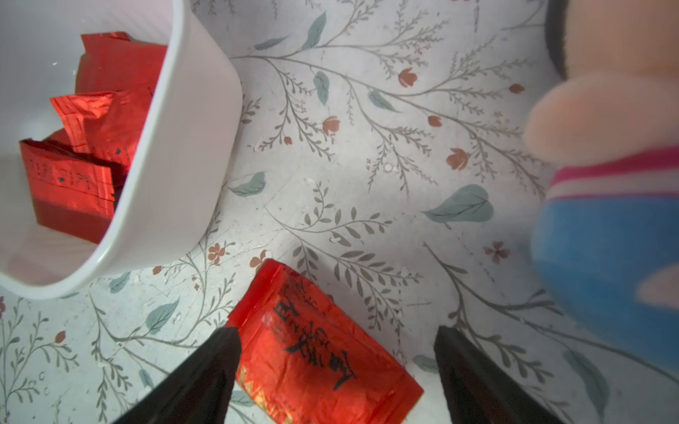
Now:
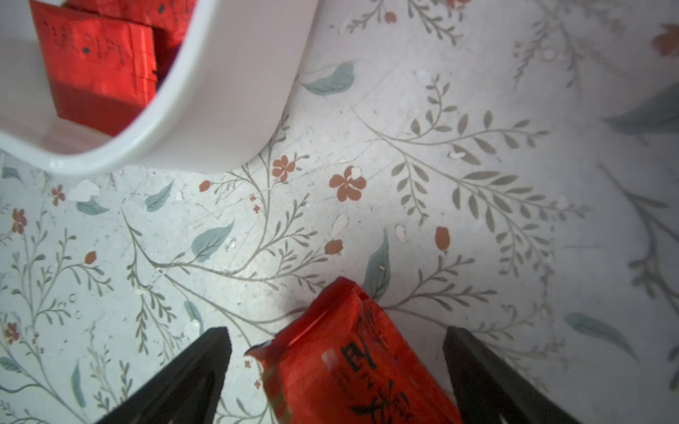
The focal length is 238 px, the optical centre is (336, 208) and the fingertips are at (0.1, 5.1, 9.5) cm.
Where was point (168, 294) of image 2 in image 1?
[126, 364]
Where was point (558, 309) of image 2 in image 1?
[408, 353]
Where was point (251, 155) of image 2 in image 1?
[192, 245]
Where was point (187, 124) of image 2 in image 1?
[135, 240]
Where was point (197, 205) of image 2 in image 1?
[150, 286]
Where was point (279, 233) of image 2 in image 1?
[214, 305]
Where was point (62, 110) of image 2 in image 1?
[41, 219]
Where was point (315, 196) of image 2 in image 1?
[240, 275]
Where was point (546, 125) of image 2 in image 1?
[390, 216]
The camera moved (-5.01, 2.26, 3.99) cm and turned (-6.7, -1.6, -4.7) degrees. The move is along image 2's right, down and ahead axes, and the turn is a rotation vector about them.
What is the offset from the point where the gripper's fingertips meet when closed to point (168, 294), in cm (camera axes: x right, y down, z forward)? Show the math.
Match in image 1: (126, 364)
Lens distortion: small
Without the rotation = (126, 364) rotated by (6.7, 1.6, 4.7) degrees = (140, 308)
Parallax in x = 140 − 168 = -28 px
Pixels from centre = 140 − 336 = -196 px
Depth = (focal length × move right − pixels from centre × move ahead) ÷ parallax = (238 × (-5.01) − (-196) × 3.99) ÷ (-28) = (-1192.38 − (-782.04)) ÷ (-28) = -410.34 ÷ (-28) = 14.7 cm
Right of the camera ≈ -10.5 cm
Down from the camera ≈ 5.0 cm
Offset = (right, down, depth) − fingertips = (-10.5, 5.0, 14.7) − (0.1, 5.1, 9.5) = (-10.6, -0.1, 5.2) cm
Is that point where the fingertips would close? no
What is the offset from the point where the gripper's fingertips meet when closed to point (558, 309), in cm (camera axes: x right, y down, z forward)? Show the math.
Match in image 1: (408, 353)
Lens distortion: small
Without the rotation = (408, 353) rotated by (6.7, 1.6, 4.7) degrees = (400, 323)
Parallax in x = 400 − 558 = -158 px
Pixels from centre = 400 − 336 = 64 px
Depth = (focal length × move right − pixels from centre × move ahead) ÷ parallax = (238 × (-5.01) − 64 × 3.99) ÷ (-158) = (-1192.38 − 255.36) ÷ (-158) = -1447.74 ÷ (-158) = 9.2 cm
Right of the camera ≈ 8.6 cm
Down from the camera ≈ 3.7 cm
Offset = (right, down, depth) − fingertips = (8.6, 3.7, 9.2) − (0.1, 5.1, 9.5) = (8.5, -1.4, -0.3) cm
Is that point where the fingertips would close? no
